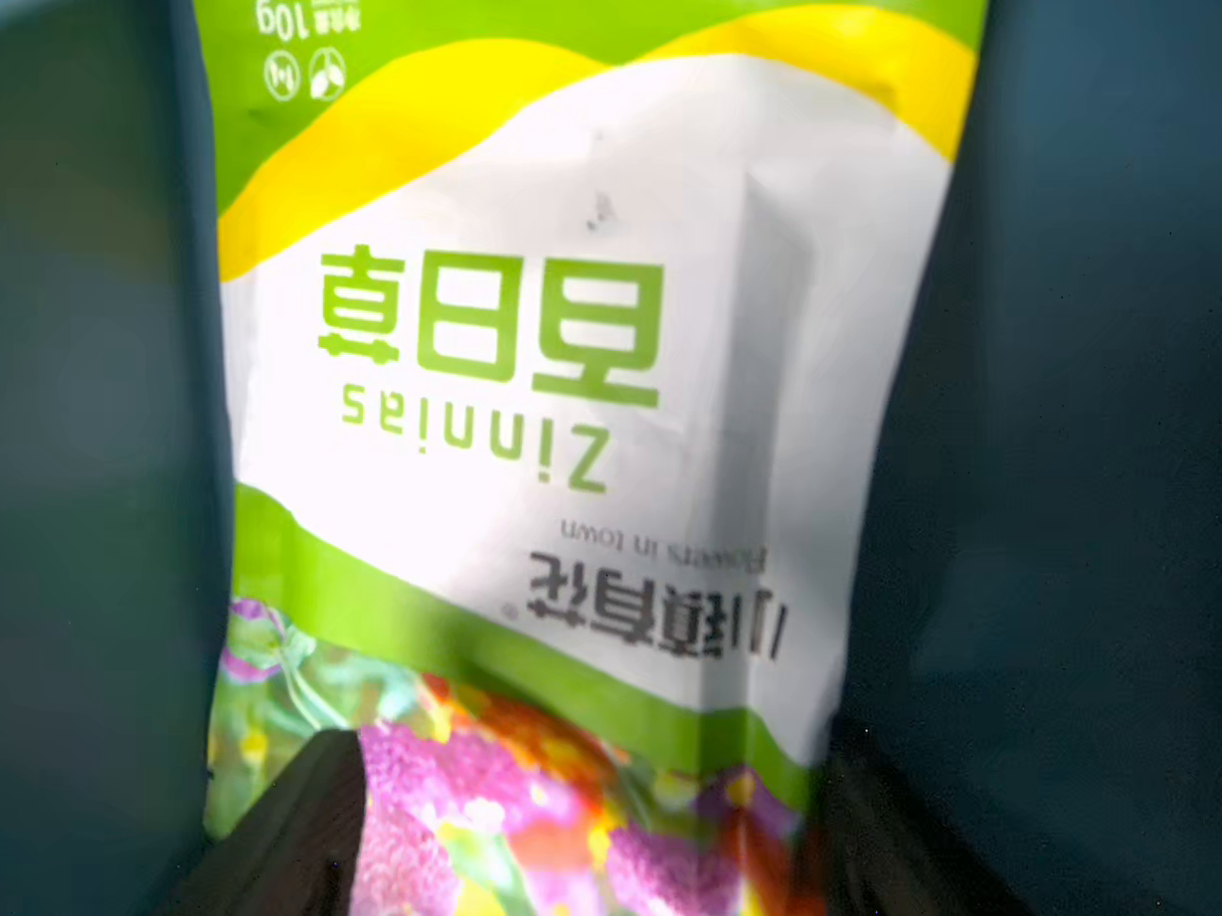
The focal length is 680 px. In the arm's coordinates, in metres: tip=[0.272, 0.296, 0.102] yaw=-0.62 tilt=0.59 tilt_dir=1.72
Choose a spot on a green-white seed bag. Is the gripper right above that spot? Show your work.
Green-white seed bag: at (530, 261)
Spot straight below the gripper: (573, 739)
Gap right in the image ≈ -0.005 m
Gap up in the image ≈ 0.063 m
Image right, in the arm's axes = (cos(yaw), sin(yaw)) = (cos(-0.62), sin(-0.62)) = (0.814, -0.581)
Image up, in the arm's axes = (-sin(yaw), cos(yaw)) = (0.581, 0.814)
Move = gap right × image right + gap up × image up = -0.005 × (0.814, -0.581) + 0.063 × (0.581, 0.814) = (0.033, 0.054) m
Goal = tip + move = (0.272, 0.296) + (0.033, 0.054) = (0.305, 0.350) m
Distance to move = √(0.033² + 0.054²) = 0.063 m
Lined up (within 0.02 m)? 0.063 ≥ 0.02, so no
